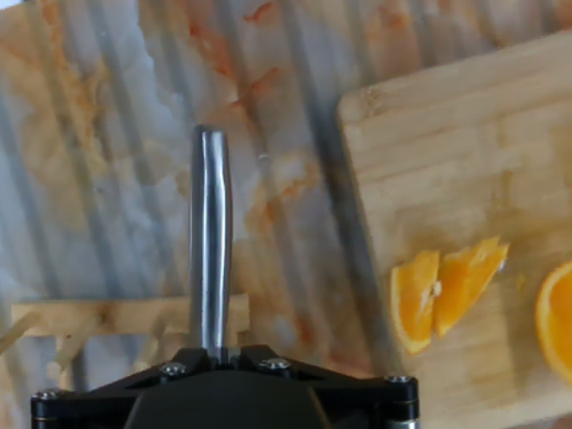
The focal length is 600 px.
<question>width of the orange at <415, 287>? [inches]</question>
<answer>1.0 inches</answer>
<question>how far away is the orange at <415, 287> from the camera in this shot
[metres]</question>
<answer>0.362 metres</answer>
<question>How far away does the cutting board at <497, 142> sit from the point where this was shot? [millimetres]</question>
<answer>380 millimetres</answer>
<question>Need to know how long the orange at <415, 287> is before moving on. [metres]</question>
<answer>0.060 metres</answer>
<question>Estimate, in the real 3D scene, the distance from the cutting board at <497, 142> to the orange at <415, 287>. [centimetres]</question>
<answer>10.8 centimetres</answer>
